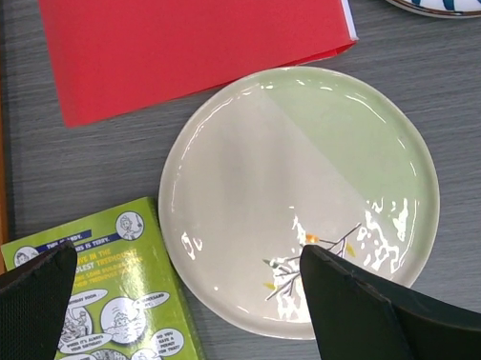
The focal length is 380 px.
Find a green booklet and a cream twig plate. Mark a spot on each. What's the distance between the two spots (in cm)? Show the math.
Green booklet: pixel (124, 338), depth ≈ 29.2 cm
Cream twig plate: pixel (295, 187), depth ≈ 29.5 cm
Offset across the image ≈ 17.9 cm
Depth offset = 29.5 - 29.2 = 0.3 cm
Distance = sqrt(offset across the image^2 + depth offset^2) = sqrt(17.9^2 + 0.3^2) = 17.9 cm
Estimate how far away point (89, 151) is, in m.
0.324
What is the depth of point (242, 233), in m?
0.299
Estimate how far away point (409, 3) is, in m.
0.273
